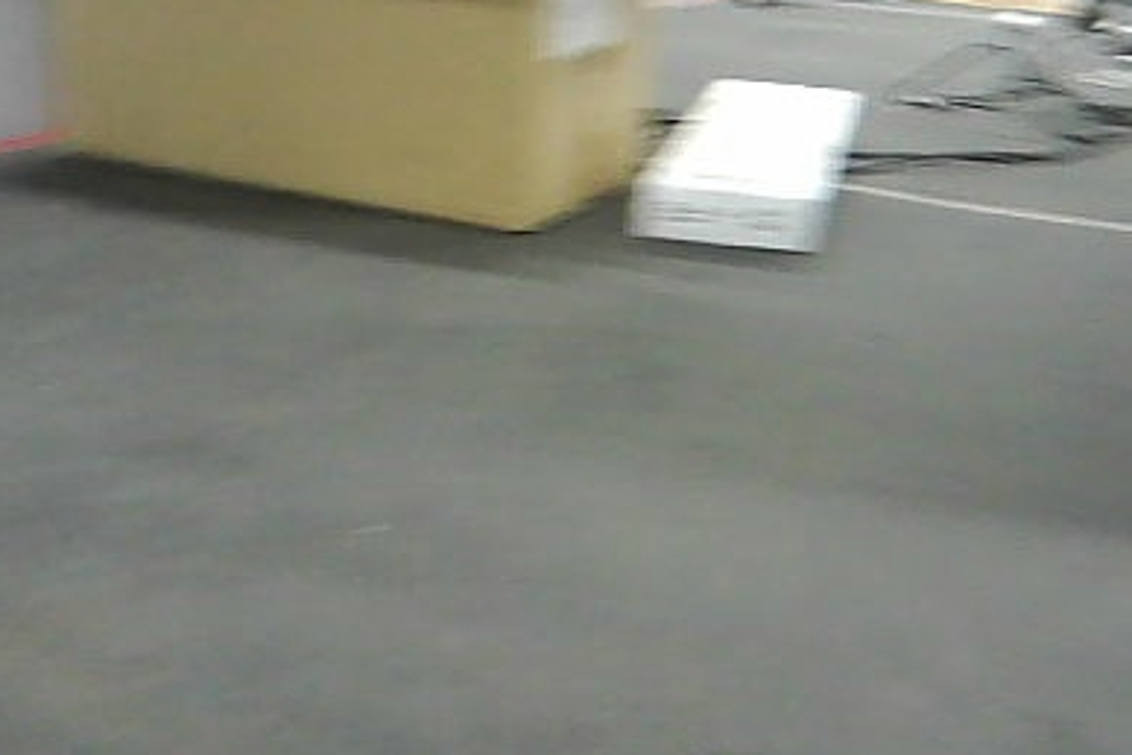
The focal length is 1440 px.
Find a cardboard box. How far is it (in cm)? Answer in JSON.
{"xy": [416, 62], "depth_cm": 113.7}
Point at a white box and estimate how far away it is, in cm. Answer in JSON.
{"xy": [750, 171], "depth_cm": 123.1}
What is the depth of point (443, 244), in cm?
112.7
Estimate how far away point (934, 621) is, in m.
0.626
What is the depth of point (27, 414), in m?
0.761
